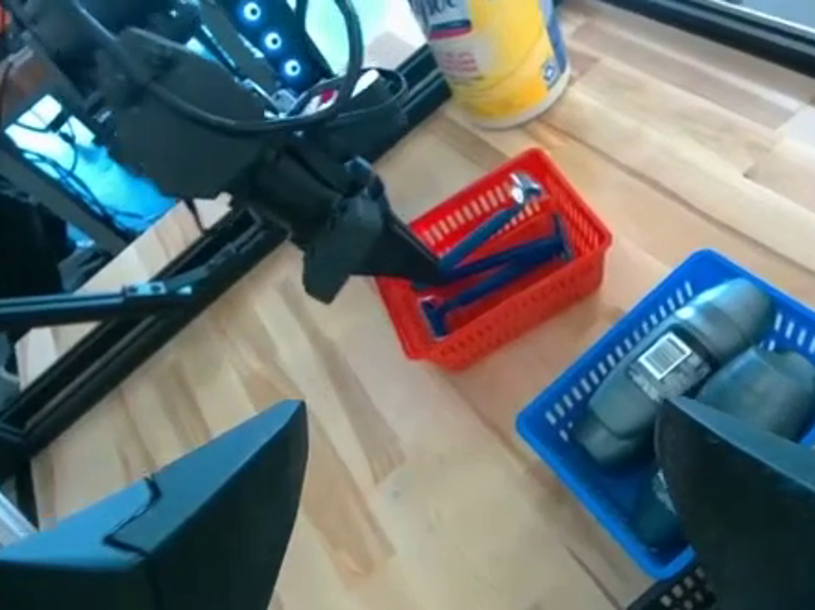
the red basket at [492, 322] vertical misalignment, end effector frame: Down: 0.08 m.
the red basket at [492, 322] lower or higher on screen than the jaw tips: Higher.
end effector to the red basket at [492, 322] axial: 0.28 m.
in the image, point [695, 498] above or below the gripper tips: Below.
